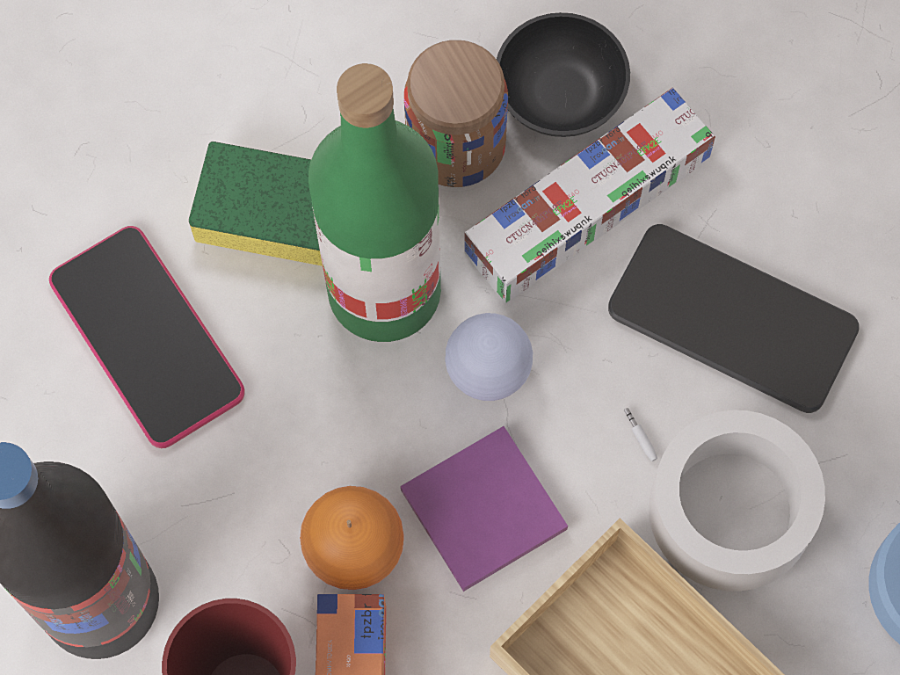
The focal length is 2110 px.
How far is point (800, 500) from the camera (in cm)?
131.0
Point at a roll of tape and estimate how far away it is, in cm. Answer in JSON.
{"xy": [757, 446], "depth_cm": 133.8}
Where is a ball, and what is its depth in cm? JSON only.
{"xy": [489, 357], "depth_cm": 133.1}
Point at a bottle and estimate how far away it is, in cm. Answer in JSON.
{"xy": [71, 558], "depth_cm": 113.5}
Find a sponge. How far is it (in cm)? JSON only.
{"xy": [255, 204], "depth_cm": 138.9}
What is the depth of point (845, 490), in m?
1.358
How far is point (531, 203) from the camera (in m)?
1.383
